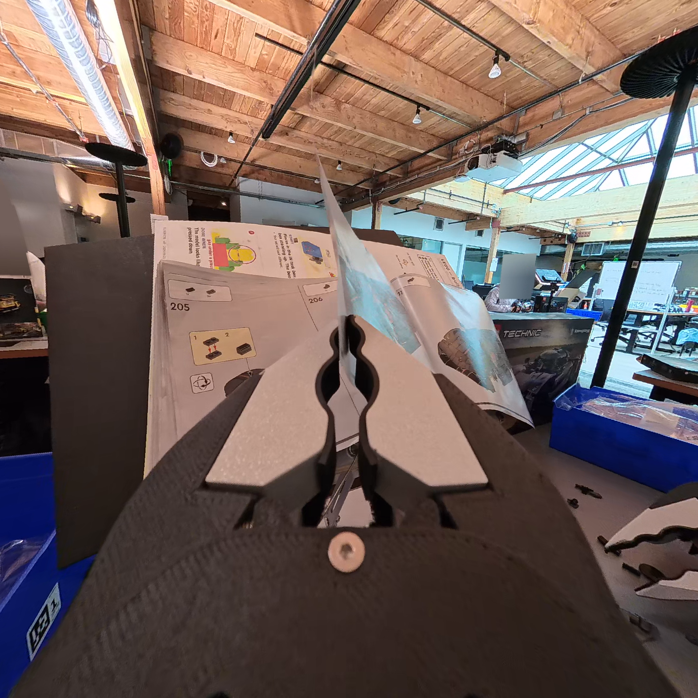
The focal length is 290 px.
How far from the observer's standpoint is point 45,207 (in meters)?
4.84

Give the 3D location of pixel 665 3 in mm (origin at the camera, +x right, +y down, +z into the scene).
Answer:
(2707, -2959, 2508)

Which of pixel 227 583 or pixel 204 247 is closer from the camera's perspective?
pixel 227 583

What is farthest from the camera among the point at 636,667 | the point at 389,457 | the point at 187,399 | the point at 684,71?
the point at 684,71

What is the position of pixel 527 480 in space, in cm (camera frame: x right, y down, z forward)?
(3.9, 2.9, 6.4)

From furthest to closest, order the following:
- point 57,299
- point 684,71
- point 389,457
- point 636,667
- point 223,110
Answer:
point 223,110
point 684,71
point 57,299
point 389,457
point 636,667

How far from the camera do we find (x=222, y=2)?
245.1cm

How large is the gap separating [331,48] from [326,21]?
61.8cm

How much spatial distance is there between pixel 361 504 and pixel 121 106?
543.7cm

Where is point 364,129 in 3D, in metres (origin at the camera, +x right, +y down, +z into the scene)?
(0.242, -3.355, 4.486)

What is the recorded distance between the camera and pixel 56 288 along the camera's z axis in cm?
26.7

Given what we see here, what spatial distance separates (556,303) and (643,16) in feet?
8.58

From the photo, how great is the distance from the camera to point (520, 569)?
47mm

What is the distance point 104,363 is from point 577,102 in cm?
551.5

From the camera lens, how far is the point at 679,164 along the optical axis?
4.83 m

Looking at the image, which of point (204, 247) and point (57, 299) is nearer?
point (57, 299)

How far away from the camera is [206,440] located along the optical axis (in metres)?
0.07

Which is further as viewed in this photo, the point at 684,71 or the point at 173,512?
the point at 684,71

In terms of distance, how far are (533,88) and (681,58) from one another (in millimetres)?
3614

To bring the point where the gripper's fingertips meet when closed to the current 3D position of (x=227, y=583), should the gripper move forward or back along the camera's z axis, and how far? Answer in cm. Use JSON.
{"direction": "back", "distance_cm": 10.6}

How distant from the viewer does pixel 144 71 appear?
3.15 m

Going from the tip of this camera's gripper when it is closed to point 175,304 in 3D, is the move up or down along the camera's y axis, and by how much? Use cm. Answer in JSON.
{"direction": "up", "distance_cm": 2.4}

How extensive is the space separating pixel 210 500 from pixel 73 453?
0.23 metres

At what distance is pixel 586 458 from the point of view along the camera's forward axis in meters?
0.57

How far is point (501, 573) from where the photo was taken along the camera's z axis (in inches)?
1.84

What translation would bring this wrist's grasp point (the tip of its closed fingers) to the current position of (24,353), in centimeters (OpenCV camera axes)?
(-127.3, 3.5, 99.6)

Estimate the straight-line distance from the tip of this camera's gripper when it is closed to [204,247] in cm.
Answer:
25.9
